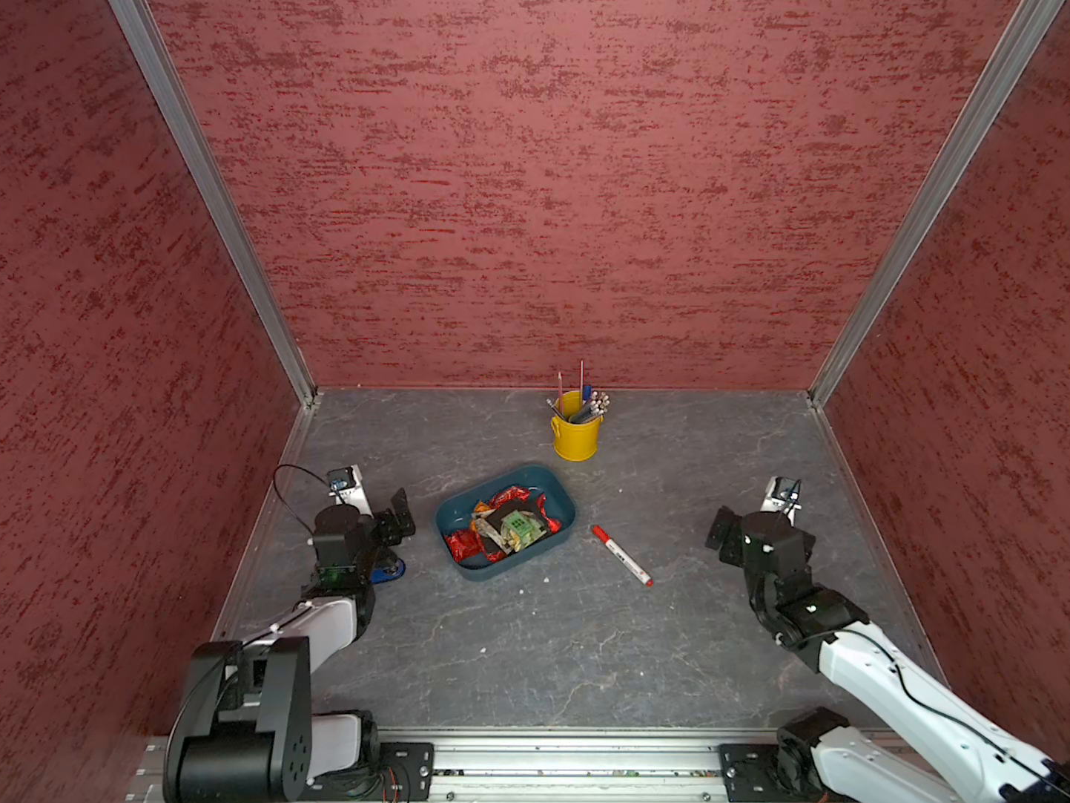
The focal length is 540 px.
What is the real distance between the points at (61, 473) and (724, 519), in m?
0.84
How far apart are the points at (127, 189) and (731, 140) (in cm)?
88.0
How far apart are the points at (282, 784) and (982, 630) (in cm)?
96.3
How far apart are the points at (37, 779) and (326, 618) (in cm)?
37.8
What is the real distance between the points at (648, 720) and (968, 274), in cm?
85.8
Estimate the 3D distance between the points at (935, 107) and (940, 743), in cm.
88.6
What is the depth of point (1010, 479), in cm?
76.9
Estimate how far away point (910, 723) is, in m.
0.49
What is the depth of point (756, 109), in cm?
81.2
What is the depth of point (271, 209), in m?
0.94
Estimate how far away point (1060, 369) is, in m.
0.70
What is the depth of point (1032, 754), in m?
0.43
